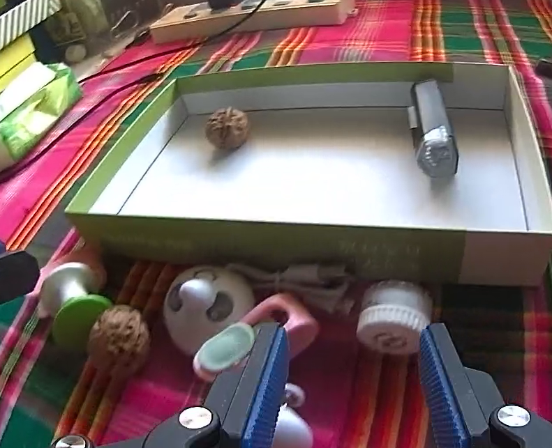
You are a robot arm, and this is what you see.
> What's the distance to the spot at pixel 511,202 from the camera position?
19.5 cm.
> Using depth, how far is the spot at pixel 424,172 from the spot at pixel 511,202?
5.1 cm.
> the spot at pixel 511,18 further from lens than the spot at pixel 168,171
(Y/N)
Y.
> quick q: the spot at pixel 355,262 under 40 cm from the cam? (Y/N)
Y.
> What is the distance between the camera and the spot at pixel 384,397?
14.8 cm.
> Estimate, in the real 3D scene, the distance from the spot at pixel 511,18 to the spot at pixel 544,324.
37.8 cm.
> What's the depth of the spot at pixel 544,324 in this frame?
14.8 cm.
